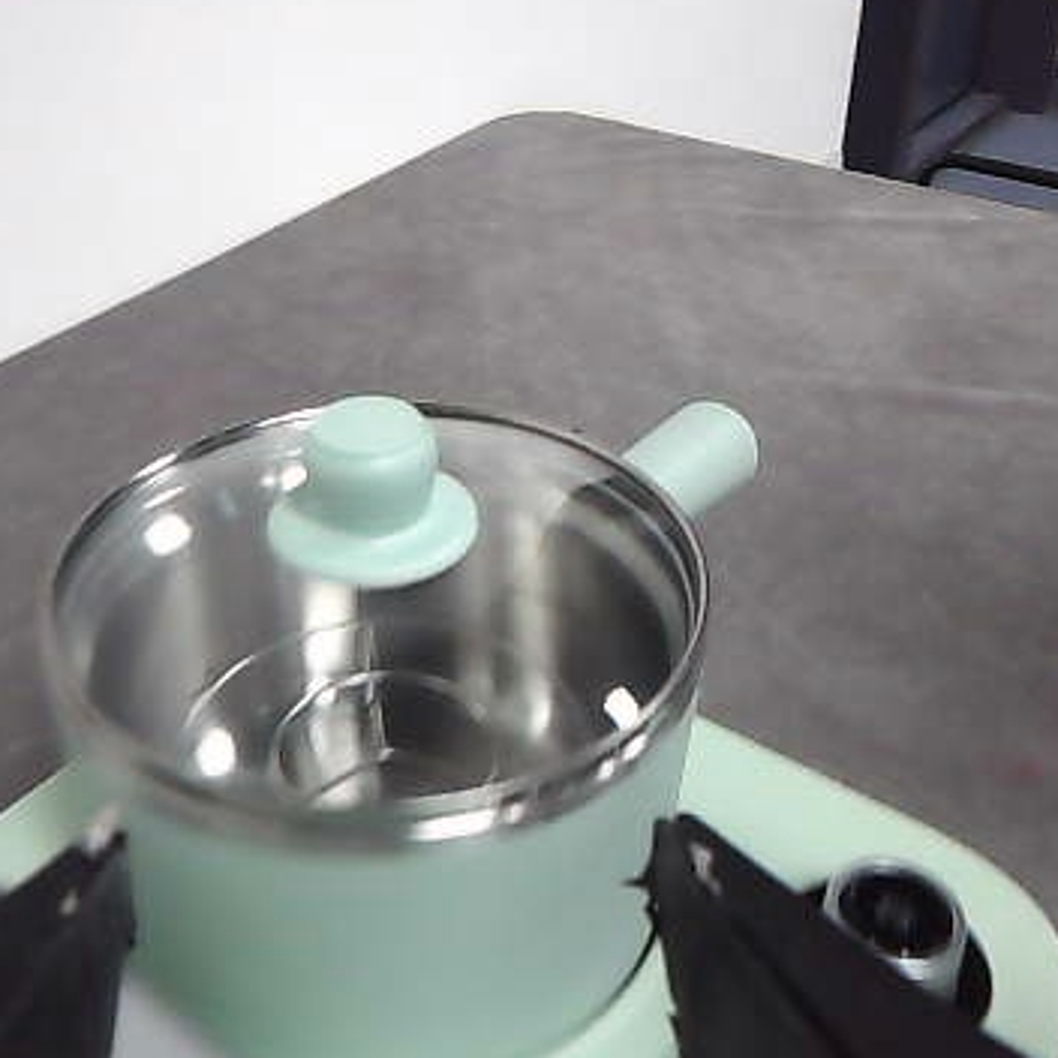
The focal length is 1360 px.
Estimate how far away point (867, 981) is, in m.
0.089
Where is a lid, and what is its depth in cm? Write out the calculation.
Position in the image: (392, 563)
Opposite edges: (43, 619), (701, 619)
Size in pixels = 701 - 43 = 658 px
Real size ≈ 15.5 cm
Depth = focal length × real size / size in pixels = 1360 × 15.5 / 658 = 32.0 cm
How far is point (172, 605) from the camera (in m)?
0.365
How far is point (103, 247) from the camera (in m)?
0.757
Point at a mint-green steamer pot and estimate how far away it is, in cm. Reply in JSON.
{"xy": [374, 828], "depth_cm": 27.0}
